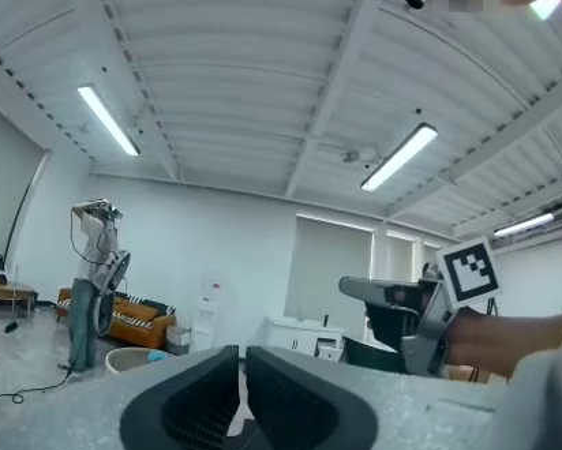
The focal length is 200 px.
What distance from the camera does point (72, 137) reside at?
233.7 centimetres

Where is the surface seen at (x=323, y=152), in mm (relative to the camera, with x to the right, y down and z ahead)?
(568, -947, 2663)

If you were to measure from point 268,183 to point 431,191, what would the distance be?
2579 millimetres

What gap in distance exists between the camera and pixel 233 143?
2.66 meters

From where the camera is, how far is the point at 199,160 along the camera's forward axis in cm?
305.8

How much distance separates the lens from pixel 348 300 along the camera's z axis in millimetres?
3509

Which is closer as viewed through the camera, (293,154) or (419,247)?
(293,154)

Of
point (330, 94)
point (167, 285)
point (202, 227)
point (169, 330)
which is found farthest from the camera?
point (202, 227)

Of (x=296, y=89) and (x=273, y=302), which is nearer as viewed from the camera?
(x=296, y=89)

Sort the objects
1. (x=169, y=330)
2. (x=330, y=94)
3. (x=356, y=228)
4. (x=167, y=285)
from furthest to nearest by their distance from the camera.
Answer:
(x=356, y=228)
(x=167, y=285)
(x=169, y=330)
(x=330, y=94)

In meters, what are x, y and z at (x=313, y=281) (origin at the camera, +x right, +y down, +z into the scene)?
(0.563, 0.958, 3.458)

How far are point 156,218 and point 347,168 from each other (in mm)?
3223

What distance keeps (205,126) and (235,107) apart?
532 mm

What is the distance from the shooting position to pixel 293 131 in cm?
232.6

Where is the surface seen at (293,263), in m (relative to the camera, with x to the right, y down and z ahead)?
(0.228, 0.656, 3.473)

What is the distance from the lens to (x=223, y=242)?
3.32 meters

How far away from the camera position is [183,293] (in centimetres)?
293.0

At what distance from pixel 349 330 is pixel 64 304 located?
4680 millimetres

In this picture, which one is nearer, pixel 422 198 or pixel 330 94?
pixel 330 94

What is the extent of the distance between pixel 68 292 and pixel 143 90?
10.199 feet

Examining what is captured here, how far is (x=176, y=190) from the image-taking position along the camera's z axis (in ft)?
11.34

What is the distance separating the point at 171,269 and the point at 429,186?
4.26 metres

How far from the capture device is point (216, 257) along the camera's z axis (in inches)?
126.78
